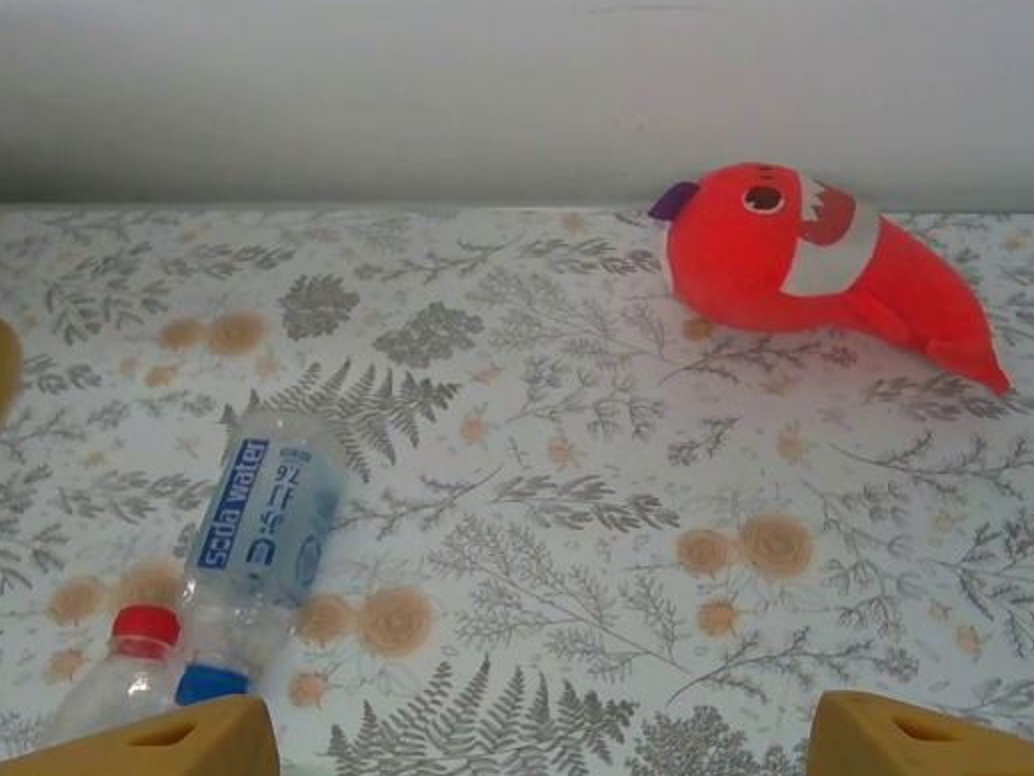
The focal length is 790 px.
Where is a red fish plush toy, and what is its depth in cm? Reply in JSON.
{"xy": [773, 251], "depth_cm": 44.5}
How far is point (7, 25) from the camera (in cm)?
56.5
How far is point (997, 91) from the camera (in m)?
0.552
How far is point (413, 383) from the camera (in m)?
0.521
